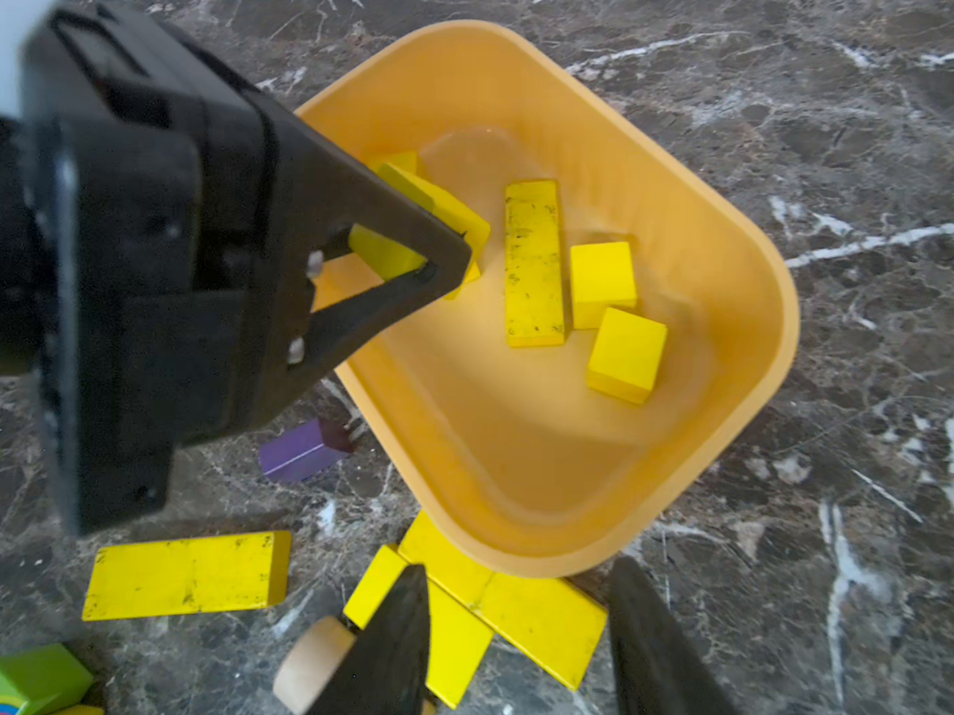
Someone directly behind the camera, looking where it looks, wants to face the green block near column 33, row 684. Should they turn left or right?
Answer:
left
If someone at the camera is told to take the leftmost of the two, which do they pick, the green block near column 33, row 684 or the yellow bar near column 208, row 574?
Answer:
the green block
